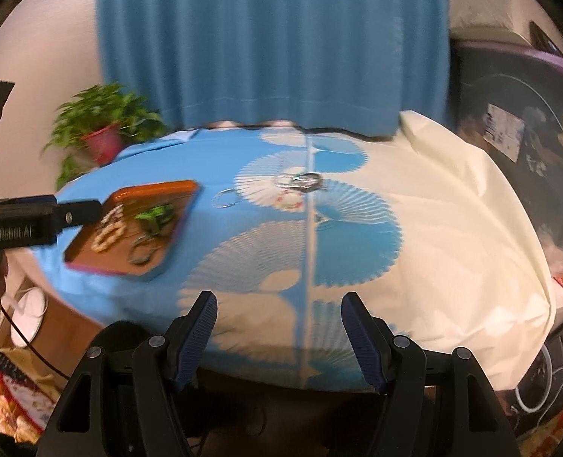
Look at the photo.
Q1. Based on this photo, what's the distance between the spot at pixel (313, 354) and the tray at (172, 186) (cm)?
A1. 42.4 cm

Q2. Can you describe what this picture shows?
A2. A gripper with two black fingers faces a table covered with a blue and cream patterned cloth, holding a brown tray of bracelet-like items and a few small objects, with a potted plant and a blue curtain behind.

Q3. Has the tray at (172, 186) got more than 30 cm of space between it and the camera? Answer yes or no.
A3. yes

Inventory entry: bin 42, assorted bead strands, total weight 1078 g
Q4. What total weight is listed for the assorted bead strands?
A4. 1078 g

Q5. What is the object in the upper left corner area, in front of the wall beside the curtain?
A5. A leafy green potted plant

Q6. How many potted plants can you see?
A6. One

